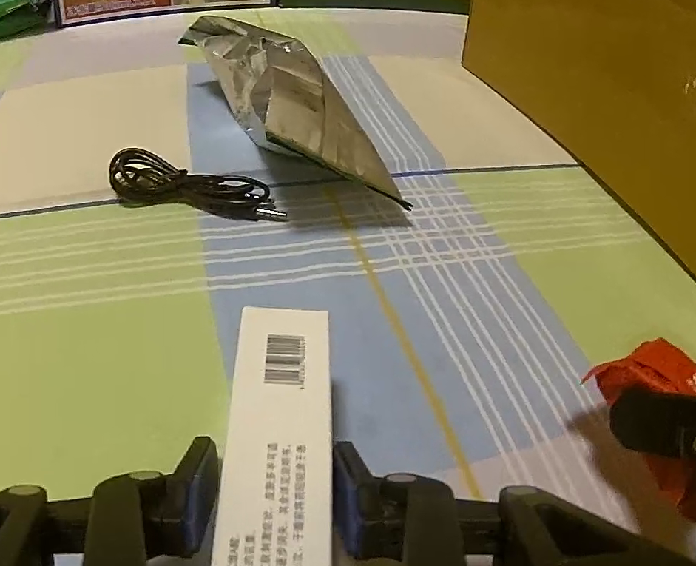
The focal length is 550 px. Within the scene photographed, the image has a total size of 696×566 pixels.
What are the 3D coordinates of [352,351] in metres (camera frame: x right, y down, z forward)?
(0.002, 0.026, 0.208)

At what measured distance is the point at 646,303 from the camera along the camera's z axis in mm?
253

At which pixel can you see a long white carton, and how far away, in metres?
(281,424), 0.131 metres

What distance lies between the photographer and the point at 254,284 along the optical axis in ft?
0.755

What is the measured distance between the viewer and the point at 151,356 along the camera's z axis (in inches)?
7.67

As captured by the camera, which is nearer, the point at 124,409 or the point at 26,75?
the point at 124,409

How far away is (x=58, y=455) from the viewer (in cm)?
15.8

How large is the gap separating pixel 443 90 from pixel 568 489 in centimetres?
31.6

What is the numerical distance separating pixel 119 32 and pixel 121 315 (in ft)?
1.192

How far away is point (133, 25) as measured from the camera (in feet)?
1.506

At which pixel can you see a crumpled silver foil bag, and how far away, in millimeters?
(296, 106), 243 millimeters

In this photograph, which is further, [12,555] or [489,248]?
[489,248]

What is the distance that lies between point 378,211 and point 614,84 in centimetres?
17.5

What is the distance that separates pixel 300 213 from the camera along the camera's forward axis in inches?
10.61

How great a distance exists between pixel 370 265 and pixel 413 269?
19 mm

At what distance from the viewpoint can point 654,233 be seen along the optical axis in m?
0.303

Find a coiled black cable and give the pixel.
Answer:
[184,188]

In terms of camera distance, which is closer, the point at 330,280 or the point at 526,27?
the point at 330,280

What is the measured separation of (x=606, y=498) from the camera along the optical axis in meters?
0.171

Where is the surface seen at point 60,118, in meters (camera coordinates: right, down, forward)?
(-0.188, -0.114, 0.321)
